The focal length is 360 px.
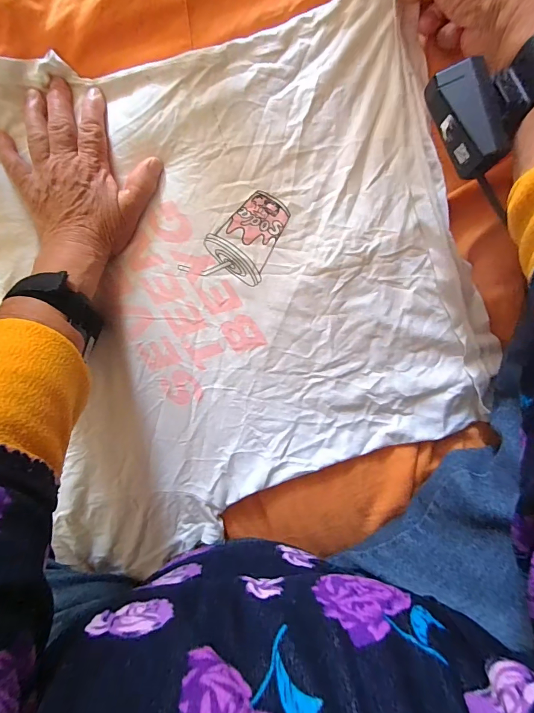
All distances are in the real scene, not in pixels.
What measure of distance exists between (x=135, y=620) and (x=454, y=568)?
0.790 feet

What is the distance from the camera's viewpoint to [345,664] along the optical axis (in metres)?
0.19

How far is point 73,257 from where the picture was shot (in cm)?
28.2

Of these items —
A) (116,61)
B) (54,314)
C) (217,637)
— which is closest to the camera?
(217,637)

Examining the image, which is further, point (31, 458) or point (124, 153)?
point (124, 153)

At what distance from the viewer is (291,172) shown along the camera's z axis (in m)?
0.31

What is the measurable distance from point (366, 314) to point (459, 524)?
0.19m

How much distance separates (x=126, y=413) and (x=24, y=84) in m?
0.31

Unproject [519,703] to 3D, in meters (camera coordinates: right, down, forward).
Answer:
(0.091, 0.124, 0.149)

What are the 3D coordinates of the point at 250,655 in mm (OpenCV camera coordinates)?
(-10, 150, 197)

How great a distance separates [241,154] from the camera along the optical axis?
305 mm

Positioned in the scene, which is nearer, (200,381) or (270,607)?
(270,607)

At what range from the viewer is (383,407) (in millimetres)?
365

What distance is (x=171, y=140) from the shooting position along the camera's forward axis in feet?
0.98

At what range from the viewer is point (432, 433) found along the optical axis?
365 millimetres

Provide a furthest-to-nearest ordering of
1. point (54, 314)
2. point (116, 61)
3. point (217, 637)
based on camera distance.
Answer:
point (116, 61) > point (54, 314) > point (217, 637)

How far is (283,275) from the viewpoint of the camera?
32.9 cm

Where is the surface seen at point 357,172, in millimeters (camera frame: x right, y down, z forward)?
(82, -173, 320)

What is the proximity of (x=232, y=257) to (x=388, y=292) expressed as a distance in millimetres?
150

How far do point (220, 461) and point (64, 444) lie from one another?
0.16m

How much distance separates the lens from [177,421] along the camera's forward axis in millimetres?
357

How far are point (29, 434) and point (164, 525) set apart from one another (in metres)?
0.21

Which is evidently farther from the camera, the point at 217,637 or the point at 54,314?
the point at 54,314
